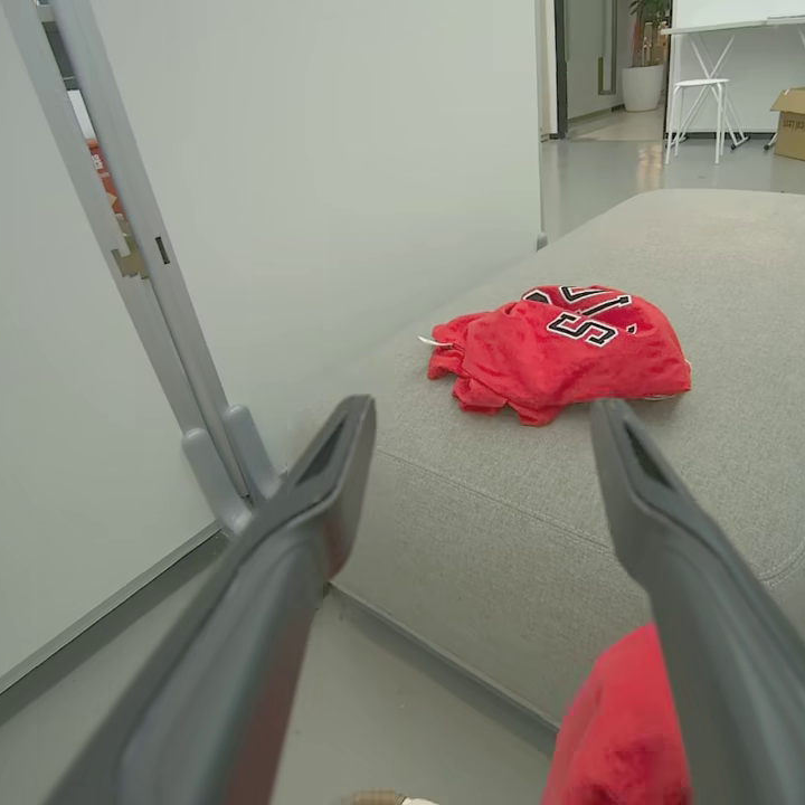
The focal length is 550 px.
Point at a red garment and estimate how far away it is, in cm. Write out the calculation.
Location: (578, 344)
Edge pixels: (456, 375), (670, 326)
Size in the image = sqrt((670 - 456)^2 + (375 - 326)^2) = 220 px
Actual size ≈ 19.8 cm
Depth = focal length * actual size / size in the image = 550 * 19.8 / 220 = 49.5 cm
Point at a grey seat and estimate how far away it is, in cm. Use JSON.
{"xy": [483, 566], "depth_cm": 46.8}
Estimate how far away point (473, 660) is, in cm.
54.2
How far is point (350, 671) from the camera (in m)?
0.687
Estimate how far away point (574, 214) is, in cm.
235.9
